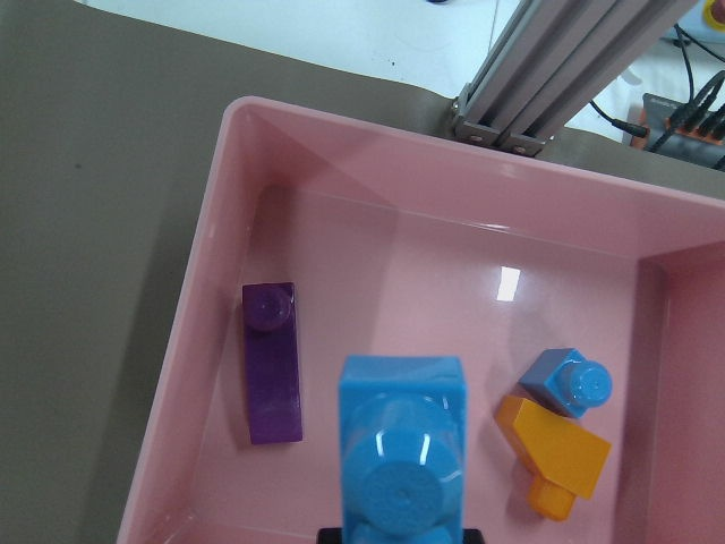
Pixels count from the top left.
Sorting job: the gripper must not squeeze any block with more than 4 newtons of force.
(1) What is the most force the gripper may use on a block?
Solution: The gripper may use at most 4 newtons.
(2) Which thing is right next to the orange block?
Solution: A small blue block is right next to the orange block.
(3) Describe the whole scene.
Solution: A pink, straight-sided container sits on a dark grey surface, with a purple block, an orange block and a small blue block inside. Another blue block is close to the camera at the bottom of the view, between dark gripper tips. A metal frame post and some black cables are visible behind the container.
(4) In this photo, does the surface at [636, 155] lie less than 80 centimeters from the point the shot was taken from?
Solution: yes
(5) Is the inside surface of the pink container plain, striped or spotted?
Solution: Plain
